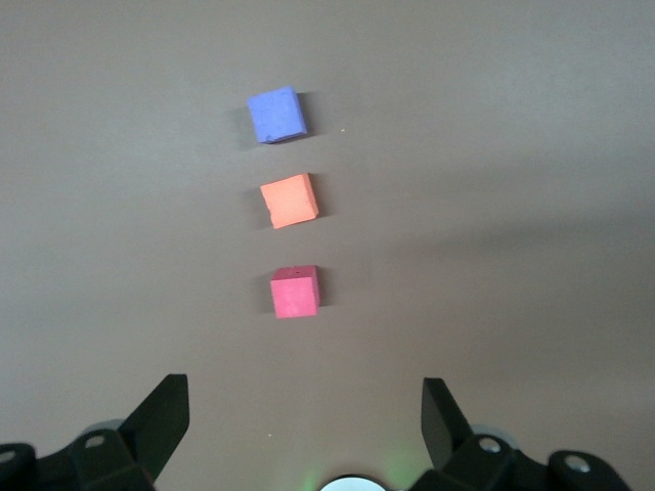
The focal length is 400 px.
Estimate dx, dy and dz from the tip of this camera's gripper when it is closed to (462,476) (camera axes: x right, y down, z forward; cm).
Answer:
(4.0, -1.0, -7.4)

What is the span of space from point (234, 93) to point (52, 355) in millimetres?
550

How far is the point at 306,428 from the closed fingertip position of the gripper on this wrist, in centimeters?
59.4

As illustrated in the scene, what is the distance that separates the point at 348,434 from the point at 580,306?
1.443 feet

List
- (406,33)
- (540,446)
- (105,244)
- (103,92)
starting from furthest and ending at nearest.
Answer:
(540,446)
(105,244)
(103,92)
(406,33)

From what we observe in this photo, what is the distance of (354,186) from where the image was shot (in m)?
0.593

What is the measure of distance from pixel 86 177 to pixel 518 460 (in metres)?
0.684

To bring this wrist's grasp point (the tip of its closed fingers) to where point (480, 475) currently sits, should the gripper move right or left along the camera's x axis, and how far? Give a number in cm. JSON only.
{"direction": "right", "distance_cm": 4.6}

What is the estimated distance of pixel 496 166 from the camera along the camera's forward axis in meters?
0.574

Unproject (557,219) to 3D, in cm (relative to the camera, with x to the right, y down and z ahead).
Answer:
(33.8, -4.6, 58.8)

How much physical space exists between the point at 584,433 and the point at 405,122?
1.982ft

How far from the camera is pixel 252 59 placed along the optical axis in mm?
558

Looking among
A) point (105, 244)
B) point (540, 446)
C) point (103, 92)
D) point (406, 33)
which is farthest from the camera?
point (540, 446)

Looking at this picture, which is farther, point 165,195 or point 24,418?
point 24,418

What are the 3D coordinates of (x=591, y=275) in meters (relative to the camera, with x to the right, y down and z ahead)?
(0.401, 0.040, 0.606)

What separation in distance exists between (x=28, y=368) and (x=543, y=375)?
0.888 meters

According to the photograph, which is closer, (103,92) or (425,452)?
(103,92)

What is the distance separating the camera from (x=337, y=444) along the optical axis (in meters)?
0.704

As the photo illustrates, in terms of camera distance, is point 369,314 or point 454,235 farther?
point 369,314

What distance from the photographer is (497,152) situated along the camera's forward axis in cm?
57.0

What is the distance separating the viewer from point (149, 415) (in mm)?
118

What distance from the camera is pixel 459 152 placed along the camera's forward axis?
0.572 meters

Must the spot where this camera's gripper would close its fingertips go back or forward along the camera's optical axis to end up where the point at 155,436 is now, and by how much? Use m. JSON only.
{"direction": "back", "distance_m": 0.042}

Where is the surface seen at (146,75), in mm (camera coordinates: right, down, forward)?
(-266, -253, 569)

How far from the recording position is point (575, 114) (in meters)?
0.552

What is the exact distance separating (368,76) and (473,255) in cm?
30.6

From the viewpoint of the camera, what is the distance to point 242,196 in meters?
0.607
